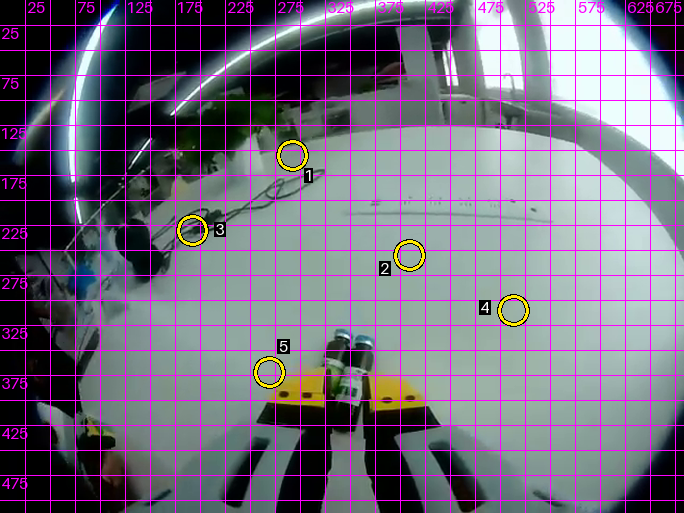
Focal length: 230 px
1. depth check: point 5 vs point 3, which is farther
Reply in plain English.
Point 3, it's more distant.
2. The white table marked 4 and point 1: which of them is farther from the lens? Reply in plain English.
Farther: point 1
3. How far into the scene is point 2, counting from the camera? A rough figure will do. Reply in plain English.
Its depth is about 0.23 metres.
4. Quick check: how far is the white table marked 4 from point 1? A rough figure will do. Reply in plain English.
0.78 metres or so.
